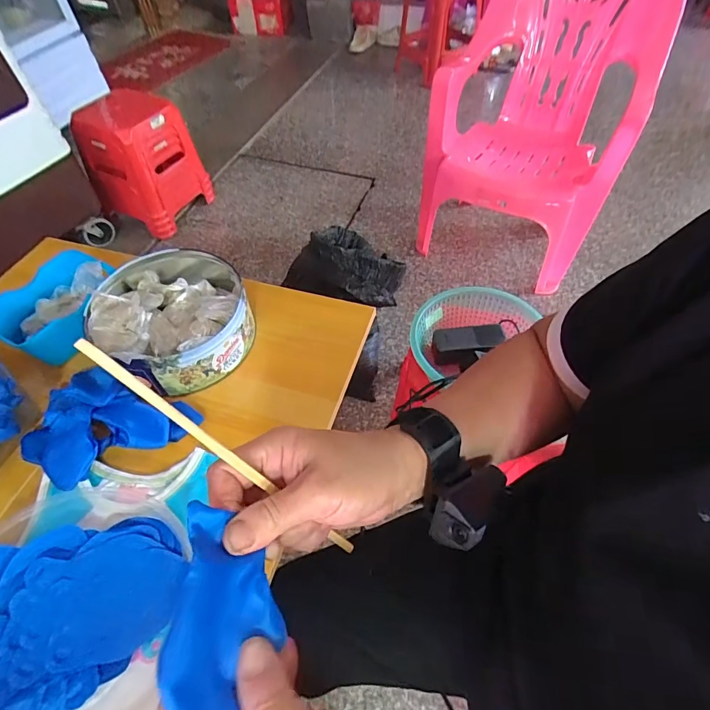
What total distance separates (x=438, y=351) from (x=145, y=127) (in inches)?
41.28

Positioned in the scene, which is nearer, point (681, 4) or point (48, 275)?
point (48, 275)

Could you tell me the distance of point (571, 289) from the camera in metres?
1.203

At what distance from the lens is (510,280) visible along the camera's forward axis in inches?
48.69

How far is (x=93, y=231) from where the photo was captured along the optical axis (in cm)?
127.7

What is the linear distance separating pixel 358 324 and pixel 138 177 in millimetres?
1030

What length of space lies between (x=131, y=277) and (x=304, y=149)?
1297mm

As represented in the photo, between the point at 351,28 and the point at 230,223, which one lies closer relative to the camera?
the point at 230,223

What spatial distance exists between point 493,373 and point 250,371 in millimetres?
307

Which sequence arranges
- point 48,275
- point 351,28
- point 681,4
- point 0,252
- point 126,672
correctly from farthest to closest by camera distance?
point 351,28 → point 0,252 → point 681,4 → point 48,275 → point 126,672

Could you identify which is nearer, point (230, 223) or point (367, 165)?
point (230, 223)

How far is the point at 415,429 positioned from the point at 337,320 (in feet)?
1.030

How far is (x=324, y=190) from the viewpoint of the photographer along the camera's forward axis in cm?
152.0

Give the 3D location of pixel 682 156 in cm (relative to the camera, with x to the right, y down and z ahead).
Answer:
(122.6, -74.0, 156.0)

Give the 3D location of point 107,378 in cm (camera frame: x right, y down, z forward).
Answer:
(-30.0, 2.9, 50.1)

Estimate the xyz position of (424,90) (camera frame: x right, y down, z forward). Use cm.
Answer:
(31.4, -119.2, 187.9)

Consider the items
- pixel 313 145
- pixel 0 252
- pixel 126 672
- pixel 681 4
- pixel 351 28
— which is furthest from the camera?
pixel 351 28

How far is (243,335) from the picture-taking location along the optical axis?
0.519 m

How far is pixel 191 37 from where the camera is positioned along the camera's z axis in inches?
81.22

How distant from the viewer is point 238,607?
21.2 cm

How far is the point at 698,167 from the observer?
1524 millimetres

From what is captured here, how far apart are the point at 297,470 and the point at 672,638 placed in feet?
0.641

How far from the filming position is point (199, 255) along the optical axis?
1.809 feet
